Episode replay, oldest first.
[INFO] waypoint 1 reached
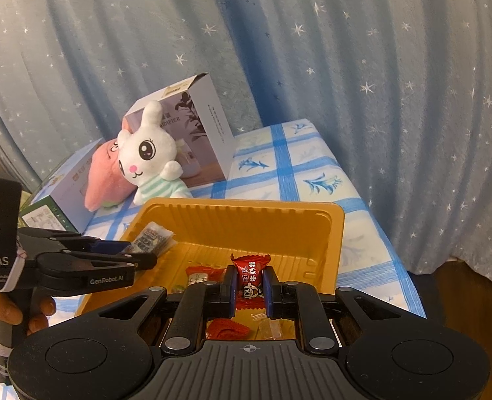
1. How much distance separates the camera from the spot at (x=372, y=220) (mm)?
285 millimeters
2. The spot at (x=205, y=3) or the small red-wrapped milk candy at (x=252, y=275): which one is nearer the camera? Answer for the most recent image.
The small red-wrapped milk candy at (x=252, y=275)
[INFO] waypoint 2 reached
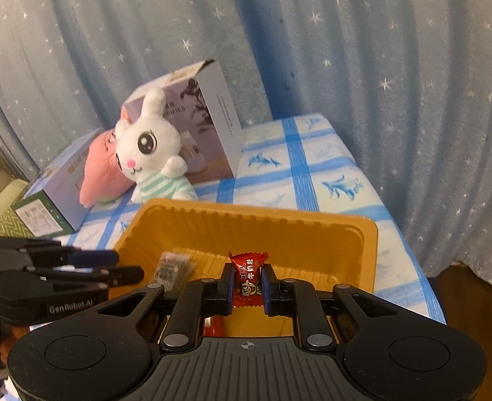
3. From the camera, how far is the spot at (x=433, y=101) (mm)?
356 millimeters
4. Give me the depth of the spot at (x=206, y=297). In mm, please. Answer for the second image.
87 millimeters
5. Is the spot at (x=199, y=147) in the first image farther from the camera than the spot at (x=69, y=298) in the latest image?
Yes
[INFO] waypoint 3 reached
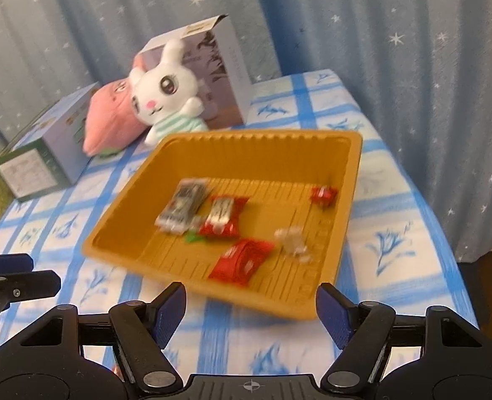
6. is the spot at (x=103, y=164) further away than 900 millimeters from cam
No
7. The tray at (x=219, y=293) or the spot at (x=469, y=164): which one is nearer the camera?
The tray at (x=219, y=293)
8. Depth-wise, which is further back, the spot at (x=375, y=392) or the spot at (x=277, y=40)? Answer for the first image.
The spot at (x=277, y=40)
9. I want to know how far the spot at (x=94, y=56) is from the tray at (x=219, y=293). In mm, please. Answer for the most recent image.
855 millimeters
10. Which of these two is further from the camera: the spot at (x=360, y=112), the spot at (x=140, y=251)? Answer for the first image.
The spot at (x=360, y=112)
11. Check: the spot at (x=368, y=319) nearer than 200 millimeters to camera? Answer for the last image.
Yes
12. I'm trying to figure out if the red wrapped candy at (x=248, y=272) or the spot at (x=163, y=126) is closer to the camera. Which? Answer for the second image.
The red wrapped candy at (x=248, y=272)
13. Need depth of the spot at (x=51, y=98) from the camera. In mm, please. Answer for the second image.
620 millimeters
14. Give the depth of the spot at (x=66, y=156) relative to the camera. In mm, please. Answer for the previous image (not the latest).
468 millimeters
